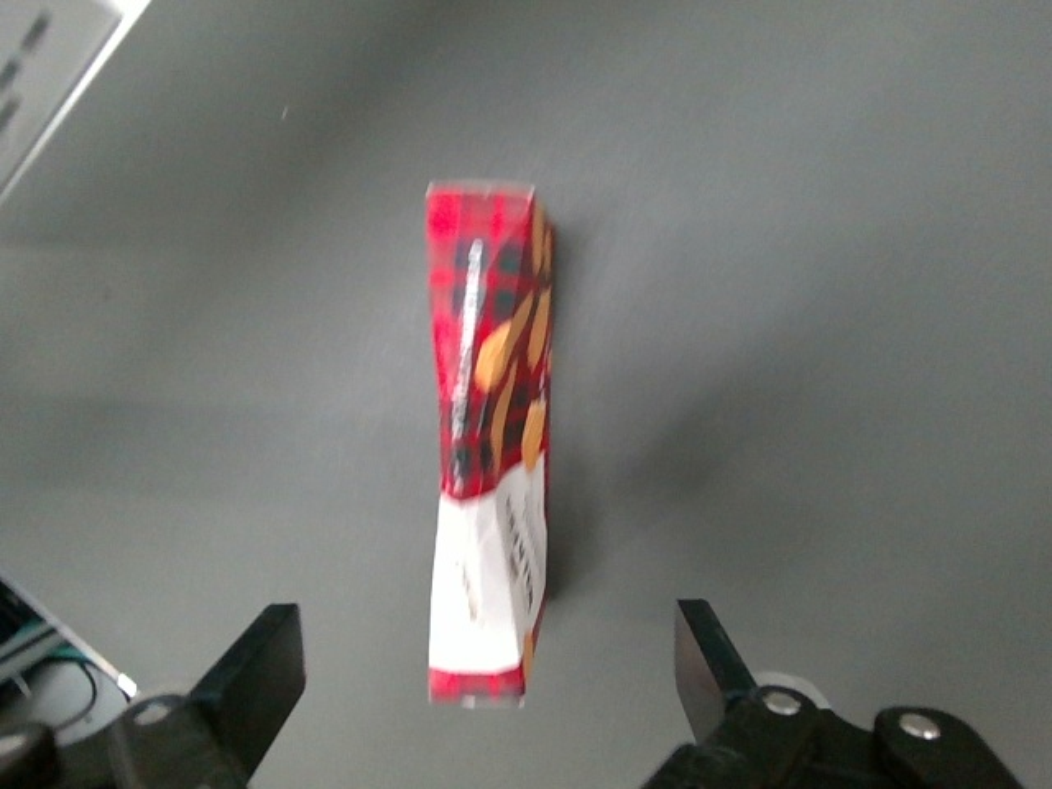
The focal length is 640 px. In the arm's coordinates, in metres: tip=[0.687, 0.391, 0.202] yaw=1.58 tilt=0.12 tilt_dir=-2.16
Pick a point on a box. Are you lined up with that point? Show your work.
Box: at (492, 444)
Spot straight below the gripper: (537, 472)
Offset right in the picture ≈ -0.014 m
Offset up in the picture ≈ 0.024 m
Picture right, in the arm's axes = (cos(yaw), sin(yaw)) = (cos(1.58), sin(1.58)) = (-0.009, 1.000)
Picture up, in the arm's axes = (-sin(yaw), cos(yaw)) = (-1.000, -0.009)
Move = offset right × picture right + offset up × picture up = -0.014 × (-0.009, 1.000) + 0.024 × (-1.000, -0.009) = (-0.024, -0.014) m
Target = tip + move = (0.687, 0.391) + (-0.024, -0.014) = (0.663, 0.377) m
Distance to move = √((-0.024)² + (-0.014)²) = 0.028 m
Lined up (within 0.02 m)? 0.028 ≥ 0.02, so no
